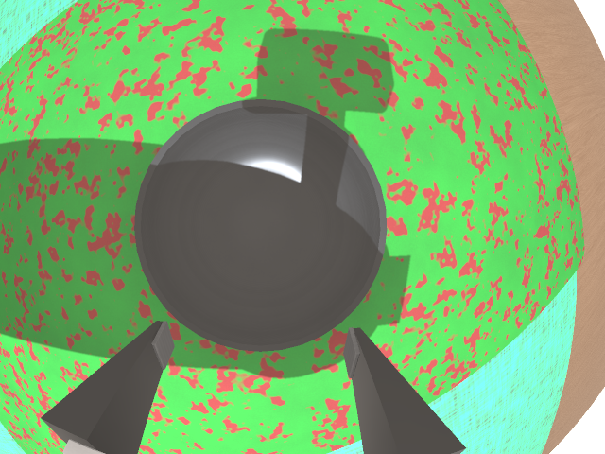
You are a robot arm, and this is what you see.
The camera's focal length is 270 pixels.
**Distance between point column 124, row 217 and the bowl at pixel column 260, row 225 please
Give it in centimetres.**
approx 7.2 centimetres

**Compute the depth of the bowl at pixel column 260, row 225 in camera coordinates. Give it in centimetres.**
The camera is 12.6 centimetres from the bowl at pixel column 260, row 225.

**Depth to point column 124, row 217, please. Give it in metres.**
0.120 metres.

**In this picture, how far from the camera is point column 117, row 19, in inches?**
I'd say 4.2 inches.

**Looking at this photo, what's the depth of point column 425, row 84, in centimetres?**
13.6 centimetres or so.

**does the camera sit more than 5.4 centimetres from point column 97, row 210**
Yep

